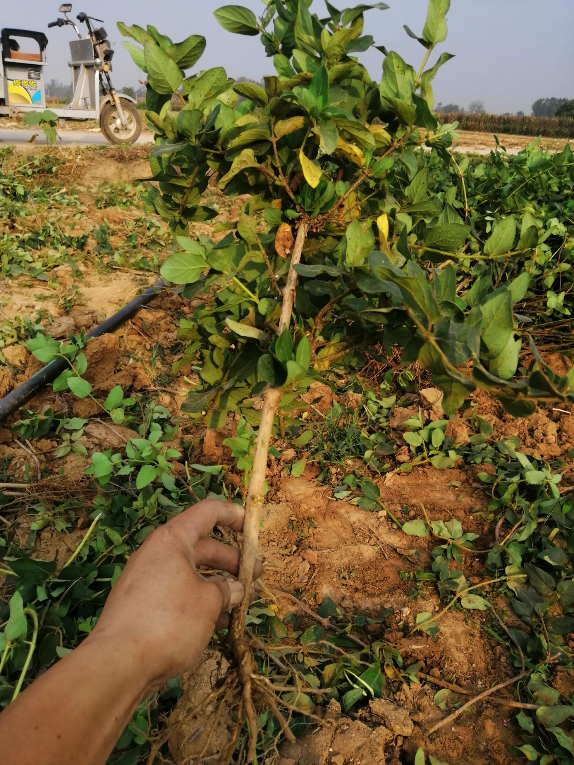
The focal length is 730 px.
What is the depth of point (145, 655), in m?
0.776
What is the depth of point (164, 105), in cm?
88.8
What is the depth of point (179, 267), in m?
0.858
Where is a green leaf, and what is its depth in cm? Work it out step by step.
Location: (497, 322)
Edges: (494, 354), (500, 292)
Apparent span = sqrt((500 - 494)**2 + (354 - 292)**2) = 62 px
True span ~ 6.0 cm
Distance = focal length * true span / apparent span = 730 * 6.0 / 62 = 70.6 cm
